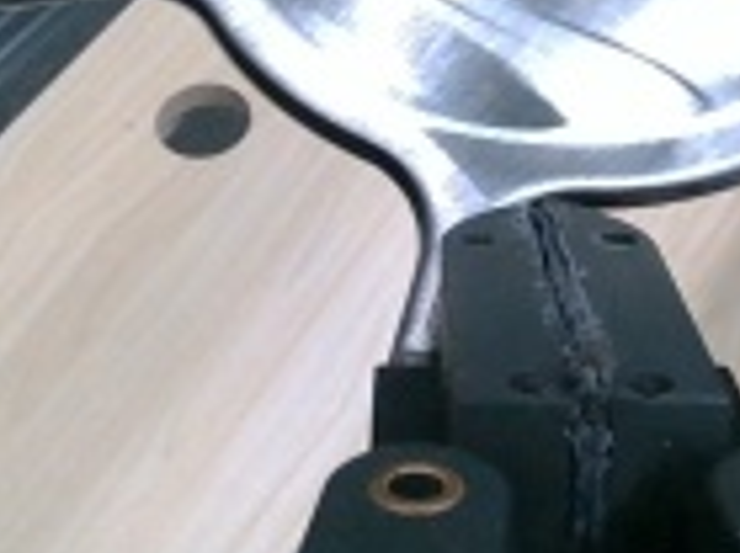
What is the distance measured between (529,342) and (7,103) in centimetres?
149.3

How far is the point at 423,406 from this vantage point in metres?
0.088

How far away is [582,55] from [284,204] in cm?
44.7

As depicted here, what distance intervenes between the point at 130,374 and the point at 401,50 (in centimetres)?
41.8

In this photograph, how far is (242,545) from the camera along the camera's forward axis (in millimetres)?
496

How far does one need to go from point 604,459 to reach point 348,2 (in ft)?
0.269

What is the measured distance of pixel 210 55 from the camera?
0.633m

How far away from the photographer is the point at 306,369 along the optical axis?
53.6cm

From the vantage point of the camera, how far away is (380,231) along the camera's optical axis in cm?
57.2

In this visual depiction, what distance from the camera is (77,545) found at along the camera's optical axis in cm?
49.8

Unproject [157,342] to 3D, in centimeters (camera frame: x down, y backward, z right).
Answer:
(3.0, -54.6, -9.8)

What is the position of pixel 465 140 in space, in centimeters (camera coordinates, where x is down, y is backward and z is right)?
(-1.5, -12.4, 1.1)

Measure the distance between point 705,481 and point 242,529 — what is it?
1.453 feet

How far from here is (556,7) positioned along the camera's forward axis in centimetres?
14.3

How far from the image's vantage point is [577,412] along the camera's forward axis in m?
0.078

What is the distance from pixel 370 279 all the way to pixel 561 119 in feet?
1.409

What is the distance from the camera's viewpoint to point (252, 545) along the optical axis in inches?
19.51

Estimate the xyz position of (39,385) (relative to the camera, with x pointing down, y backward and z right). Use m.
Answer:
(0.049, -0.537, -0.149)
